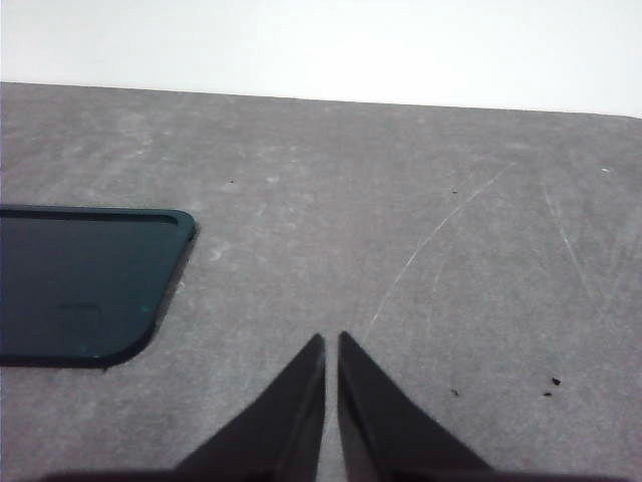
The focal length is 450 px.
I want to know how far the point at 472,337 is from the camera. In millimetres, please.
293 mm.
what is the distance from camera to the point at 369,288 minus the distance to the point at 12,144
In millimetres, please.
-168 mm.
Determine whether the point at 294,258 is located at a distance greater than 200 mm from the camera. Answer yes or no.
Yes.
